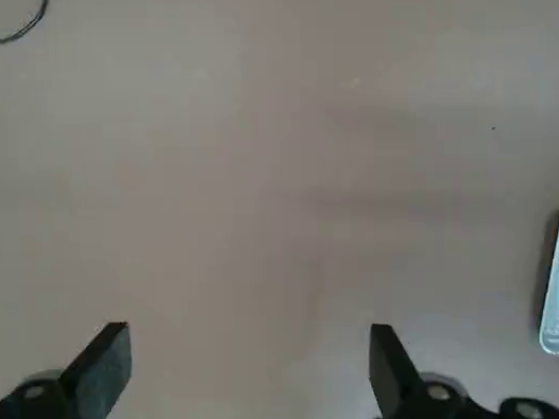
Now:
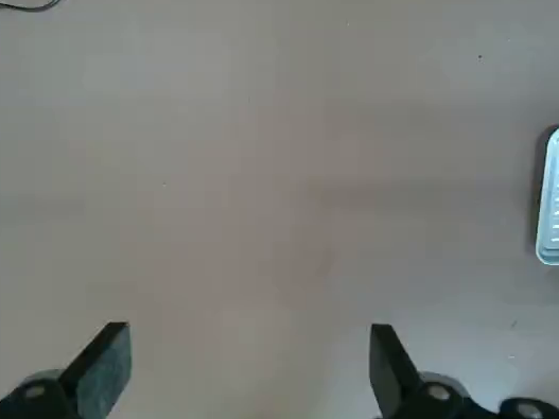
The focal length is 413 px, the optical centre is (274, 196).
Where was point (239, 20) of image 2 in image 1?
[231, 68]
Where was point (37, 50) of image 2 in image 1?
out of view
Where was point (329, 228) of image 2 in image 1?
[317, 300]
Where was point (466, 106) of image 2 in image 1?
[475, 179]
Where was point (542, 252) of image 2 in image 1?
[546, 339]
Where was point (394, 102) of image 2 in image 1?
[397, 170]
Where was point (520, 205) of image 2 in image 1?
[525, 287]
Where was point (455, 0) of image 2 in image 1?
[472, 65]
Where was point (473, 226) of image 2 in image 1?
[474, 306]
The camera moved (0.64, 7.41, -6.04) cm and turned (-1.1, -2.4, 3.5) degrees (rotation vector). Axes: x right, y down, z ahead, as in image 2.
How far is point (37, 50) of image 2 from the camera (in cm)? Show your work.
Match in image 1: out of view, so can't triangulate
Depth ≈ 54.2 cm
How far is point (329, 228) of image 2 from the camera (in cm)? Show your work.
Match in image 1: (317, 300)
Lens distortion: small
Without the rotation = (317, 300) rotated by (1.1, 2.4, -3.5) degrees = (340, 289)
Disparity in y = 289 − 228 = 61 px
Pixels from centre = 289 − 196 = 93 px
Depth = (focal length × move down − pixels from centre × move ahead) ÷ disparity = (413 × 7.41 − 93 × (-6.04)) ÷ 61 = (3060.33 − (-561.72)) ÷ 61 = 3622.05 ÷ 61 = 59.4 cm
